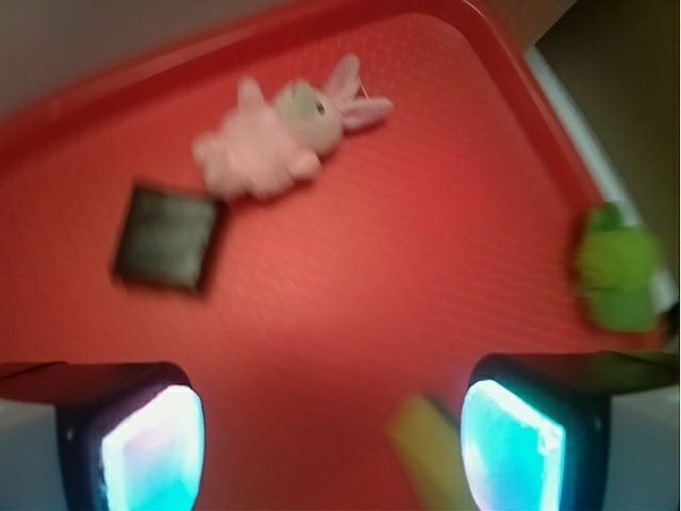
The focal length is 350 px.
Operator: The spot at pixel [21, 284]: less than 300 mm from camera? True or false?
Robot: True
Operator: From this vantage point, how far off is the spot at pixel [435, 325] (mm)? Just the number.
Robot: 200
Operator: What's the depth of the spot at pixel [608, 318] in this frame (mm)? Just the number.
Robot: 193
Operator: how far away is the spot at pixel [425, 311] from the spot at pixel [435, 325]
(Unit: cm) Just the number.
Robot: 1.0
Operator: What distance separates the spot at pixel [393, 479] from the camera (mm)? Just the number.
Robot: 184
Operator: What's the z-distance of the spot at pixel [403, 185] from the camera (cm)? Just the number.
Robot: 20.9
